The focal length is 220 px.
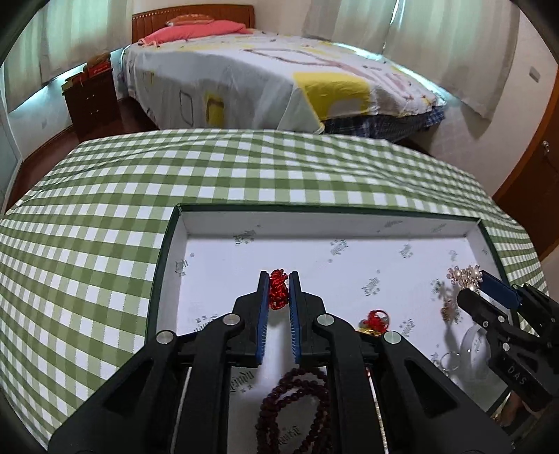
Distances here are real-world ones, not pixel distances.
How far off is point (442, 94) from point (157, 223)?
1.665m

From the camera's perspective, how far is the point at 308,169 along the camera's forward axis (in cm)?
22.7

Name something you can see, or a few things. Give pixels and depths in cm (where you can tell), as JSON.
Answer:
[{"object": "small red knotted cord ornament", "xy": [277, 291]}, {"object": "white-lined tray", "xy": [182, 223], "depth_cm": 14.5}, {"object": "green checked tablecloth", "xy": [104, 217], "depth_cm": 16.0}]

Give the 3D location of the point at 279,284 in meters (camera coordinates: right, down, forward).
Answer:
(0.000, 0.034, 0.121)

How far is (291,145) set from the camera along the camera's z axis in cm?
27.4

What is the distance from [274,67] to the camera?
0.295 metres

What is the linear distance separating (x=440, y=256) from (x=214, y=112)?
0.508 metres

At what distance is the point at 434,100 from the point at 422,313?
1.346 meters

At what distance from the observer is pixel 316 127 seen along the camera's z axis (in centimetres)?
31.3

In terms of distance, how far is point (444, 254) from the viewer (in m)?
0.183

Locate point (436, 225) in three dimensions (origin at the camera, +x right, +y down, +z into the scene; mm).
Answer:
(162, 0, 180)

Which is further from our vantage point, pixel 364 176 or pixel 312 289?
pixel 364 176

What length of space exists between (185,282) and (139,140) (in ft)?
0.907

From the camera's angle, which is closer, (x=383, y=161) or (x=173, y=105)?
(x=383, y=161)

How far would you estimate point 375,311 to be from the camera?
5.39 inches

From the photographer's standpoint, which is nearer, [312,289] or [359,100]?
[312,289]

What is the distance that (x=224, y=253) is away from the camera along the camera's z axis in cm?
15.6

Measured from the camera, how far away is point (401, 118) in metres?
0.611
